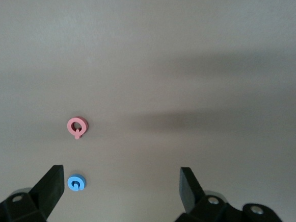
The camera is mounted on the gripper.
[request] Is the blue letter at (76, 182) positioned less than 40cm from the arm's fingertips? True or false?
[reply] true
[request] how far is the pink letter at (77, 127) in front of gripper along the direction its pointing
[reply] approximately 18cm
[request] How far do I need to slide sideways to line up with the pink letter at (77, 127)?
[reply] left: 9cm
